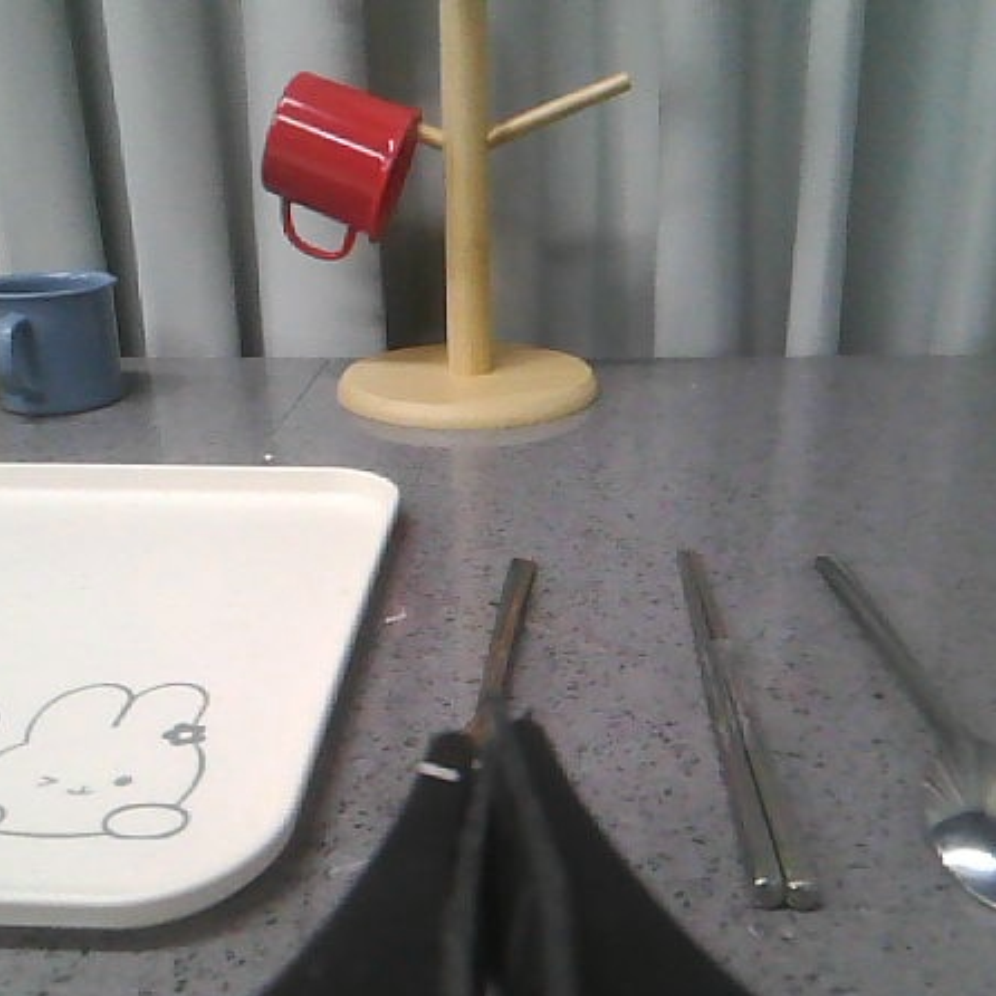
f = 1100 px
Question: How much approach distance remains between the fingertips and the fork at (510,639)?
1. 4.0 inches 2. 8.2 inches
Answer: 2. 8.2 inches

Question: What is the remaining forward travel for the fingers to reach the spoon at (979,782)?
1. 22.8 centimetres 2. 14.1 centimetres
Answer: 2. 14.1 centimetres

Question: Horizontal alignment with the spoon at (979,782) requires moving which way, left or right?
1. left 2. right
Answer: 2. right

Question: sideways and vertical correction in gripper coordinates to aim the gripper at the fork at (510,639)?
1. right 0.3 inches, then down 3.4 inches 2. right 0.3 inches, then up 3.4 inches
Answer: 1. right 0.3 inches, then down 3.4 inches

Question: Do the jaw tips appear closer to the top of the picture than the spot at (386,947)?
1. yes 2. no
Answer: 1. yes

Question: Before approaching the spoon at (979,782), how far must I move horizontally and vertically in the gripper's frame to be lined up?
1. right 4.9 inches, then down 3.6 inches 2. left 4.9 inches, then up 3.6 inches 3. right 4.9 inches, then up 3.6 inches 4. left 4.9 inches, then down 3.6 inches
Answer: 1. right 4.9 inches, then down 3.6 inches

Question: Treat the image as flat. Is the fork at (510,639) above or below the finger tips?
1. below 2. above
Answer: 2. above

